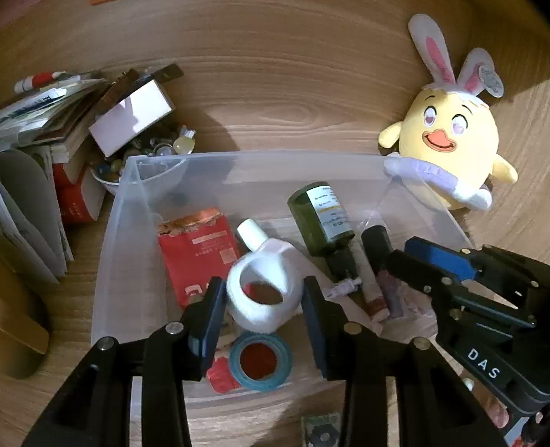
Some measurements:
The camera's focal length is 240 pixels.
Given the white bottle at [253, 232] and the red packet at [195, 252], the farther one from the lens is the white bottle.
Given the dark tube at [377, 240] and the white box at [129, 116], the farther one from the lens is the dark tube.
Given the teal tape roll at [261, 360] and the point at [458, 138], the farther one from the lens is the point at [458, 138].
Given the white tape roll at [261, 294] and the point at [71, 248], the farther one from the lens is the point at [71, 248].
